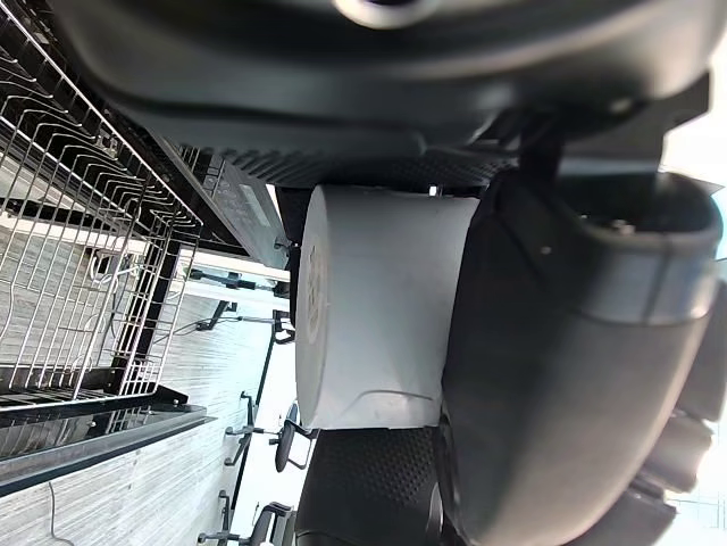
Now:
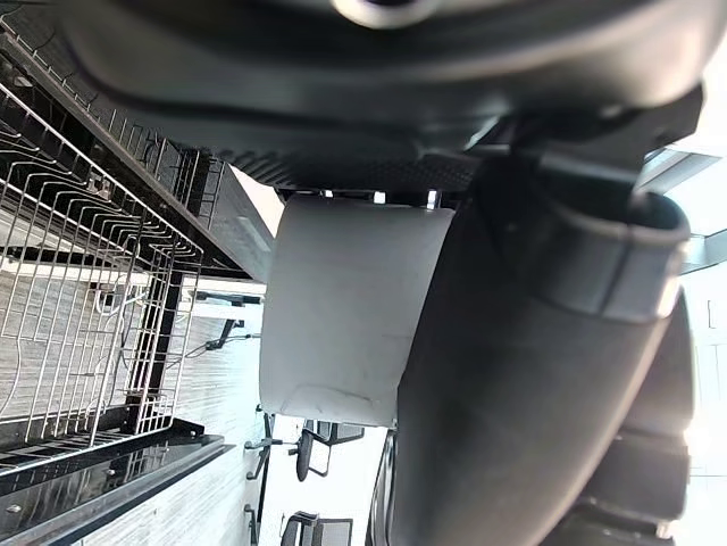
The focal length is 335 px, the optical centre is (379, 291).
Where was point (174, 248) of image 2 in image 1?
[174, 217]
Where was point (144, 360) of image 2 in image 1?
[134, 324]
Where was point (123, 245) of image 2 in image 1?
[124, 207]
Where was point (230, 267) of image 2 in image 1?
[228, 243]
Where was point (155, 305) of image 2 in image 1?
[150, 271]
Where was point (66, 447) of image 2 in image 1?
[49, 397]
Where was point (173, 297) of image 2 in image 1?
[168, 265]
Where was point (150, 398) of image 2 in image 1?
[137, 362]
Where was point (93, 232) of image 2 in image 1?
[96, 190]
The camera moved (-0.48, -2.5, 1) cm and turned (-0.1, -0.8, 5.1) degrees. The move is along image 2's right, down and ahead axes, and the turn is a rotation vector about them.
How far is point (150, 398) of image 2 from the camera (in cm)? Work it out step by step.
In image 1: (137, 362)
Lens distortion: small
With the camera's turn undone = (137, 362) rotated by (0.1, 0.8, -5.1) degrees = (151, 382)
Parallax in y = 382 - 398 = -16 px
Pixels from centre = 382 - 291 = 91 px
Depth = (focal length × move down - pixels from centre × move ahead) / parallax = (335 × (-2.5) - 91 × 1) / (-16) = (-837.5 - 91) / (-16) = -928.5 / (-16) = 58.0 cm
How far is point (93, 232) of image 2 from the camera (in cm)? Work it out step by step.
In image 1: (96, 190)
Lens distortion: small
With the camera's turn undone = (96, 190) rotated by (0.1, 0.8, -5.1) degrees = (96, 216)
Parallax in y = 216 - 232 = -16 px
Pixels from centre = 216 - 291 = -75 px
Depth = (focal length × move down - pixels from centre × move ahead) / parallax = (335 × (-2.5) - (-75) × 1) / (-16) = (-837.5 - (-75)) / (-16) = -762.5 / (-16) = 47.7 cm
